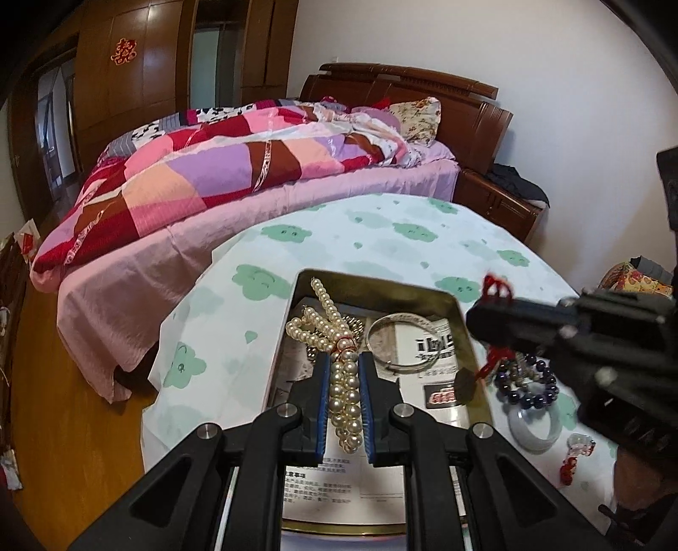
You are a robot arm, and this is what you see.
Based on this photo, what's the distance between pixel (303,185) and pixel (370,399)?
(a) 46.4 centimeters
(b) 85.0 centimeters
b
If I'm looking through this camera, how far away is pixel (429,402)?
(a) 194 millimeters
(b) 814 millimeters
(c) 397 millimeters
a
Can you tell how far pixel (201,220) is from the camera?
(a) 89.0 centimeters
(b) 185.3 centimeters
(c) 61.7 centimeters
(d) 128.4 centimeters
c
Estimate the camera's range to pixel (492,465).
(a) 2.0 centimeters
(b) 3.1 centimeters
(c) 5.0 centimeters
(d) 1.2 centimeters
c
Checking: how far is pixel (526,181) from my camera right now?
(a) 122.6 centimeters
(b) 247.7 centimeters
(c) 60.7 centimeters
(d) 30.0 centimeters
a
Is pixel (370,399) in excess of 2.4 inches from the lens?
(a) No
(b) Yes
b
